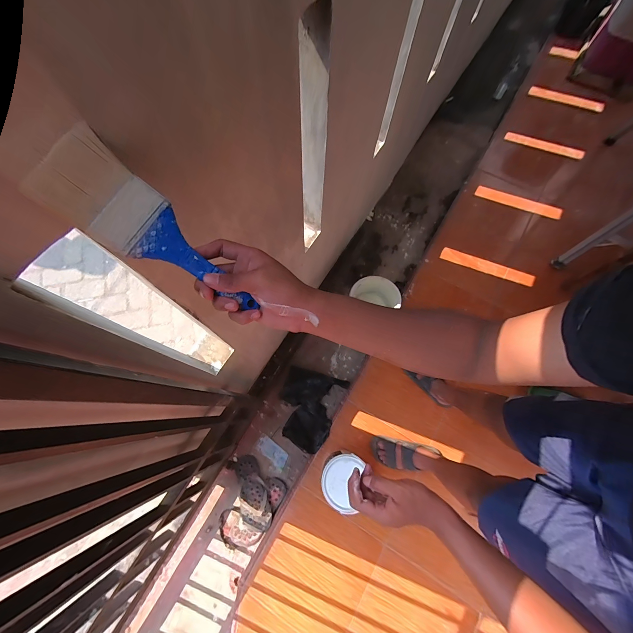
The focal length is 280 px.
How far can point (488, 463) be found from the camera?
117.1cm

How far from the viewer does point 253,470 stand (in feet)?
3.926

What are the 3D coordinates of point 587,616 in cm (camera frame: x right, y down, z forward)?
(38.9, 43.0, 40.4)

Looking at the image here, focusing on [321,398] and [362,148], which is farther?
[362,148]

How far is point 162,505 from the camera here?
81.2 centimetres

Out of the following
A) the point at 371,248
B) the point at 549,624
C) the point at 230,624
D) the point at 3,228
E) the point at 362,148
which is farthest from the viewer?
the point at 362,148

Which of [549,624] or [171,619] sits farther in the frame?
[171,619]

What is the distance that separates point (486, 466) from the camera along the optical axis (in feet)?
3.828

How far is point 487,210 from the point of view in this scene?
5.366ft

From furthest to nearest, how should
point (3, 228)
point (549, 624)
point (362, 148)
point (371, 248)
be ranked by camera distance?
point (362, 148)
point (371, 248)
point (549, 624)
point (3, 228)

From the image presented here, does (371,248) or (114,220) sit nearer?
(114,220)

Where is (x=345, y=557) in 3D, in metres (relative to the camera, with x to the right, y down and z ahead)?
(0.109, 0.923, 1.079)

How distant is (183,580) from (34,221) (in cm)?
143.6

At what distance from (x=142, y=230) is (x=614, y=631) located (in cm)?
76.2

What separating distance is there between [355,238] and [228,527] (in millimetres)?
1427

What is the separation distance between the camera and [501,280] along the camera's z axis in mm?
1473

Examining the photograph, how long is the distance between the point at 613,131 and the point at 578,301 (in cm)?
256.0

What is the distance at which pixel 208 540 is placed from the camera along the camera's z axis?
1.137m

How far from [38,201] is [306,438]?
1.143 m

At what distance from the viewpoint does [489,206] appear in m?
1.637

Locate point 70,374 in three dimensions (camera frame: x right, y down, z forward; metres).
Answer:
(-0.241, 0.057, 0.276)

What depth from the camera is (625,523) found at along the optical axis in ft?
1.284

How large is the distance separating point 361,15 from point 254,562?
189.5 centimetres
